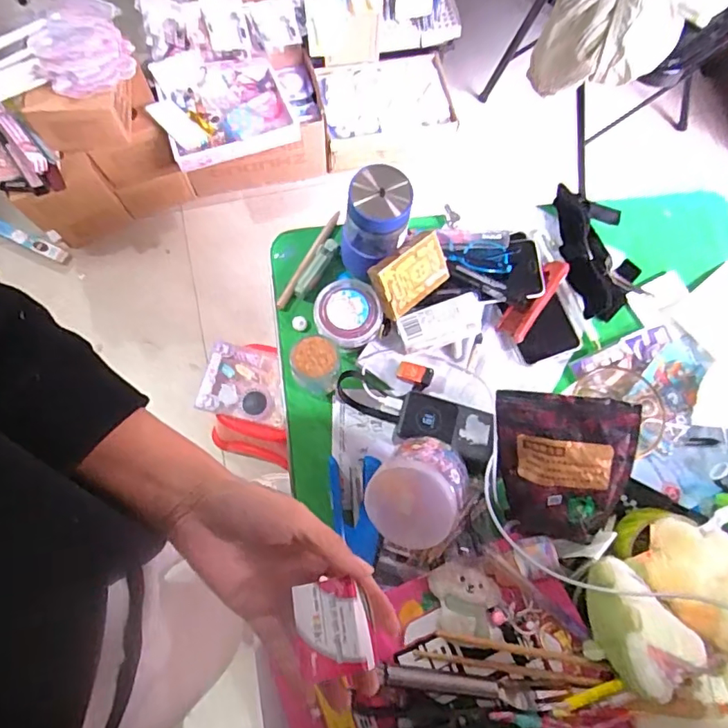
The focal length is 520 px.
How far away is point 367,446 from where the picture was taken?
567 mm

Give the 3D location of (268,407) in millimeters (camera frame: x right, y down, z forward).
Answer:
(-190, 86, 1034)

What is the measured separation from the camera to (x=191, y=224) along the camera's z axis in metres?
1.383

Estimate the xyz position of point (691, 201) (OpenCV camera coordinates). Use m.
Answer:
(0.445, -0.222, 0.708)

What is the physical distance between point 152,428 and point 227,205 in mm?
1224

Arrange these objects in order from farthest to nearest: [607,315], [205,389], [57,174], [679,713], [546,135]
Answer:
[546,135] → [57,174] → [205,389] → [607,315] → [679,713]

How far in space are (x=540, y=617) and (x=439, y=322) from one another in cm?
30.5

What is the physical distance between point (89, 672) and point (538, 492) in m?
0.379

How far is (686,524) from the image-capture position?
0.510 m

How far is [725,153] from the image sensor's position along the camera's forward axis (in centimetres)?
171.6

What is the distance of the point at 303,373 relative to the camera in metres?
0.523

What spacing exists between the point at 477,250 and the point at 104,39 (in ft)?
3.278

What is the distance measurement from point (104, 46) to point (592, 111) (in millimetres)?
1173

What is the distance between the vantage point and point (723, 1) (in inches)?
49.28

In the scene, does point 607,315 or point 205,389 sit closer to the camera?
point 607,315

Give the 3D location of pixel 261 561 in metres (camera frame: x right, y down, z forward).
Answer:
(-0.066, 0.126, 0.334)

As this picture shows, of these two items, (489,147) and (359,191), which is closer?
(359,191)

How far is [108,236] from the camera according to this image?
1384mm

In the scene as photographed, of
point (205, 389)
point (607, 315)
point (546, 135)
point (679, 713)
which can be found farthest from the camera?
point (546, 135)

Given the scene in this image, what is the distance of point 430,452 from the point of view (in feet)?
1.633

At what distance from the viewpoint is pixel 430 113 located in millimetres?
1449

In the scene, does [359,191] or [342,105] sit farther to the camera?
[342,105]

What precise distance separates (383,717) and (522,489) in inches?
9.37
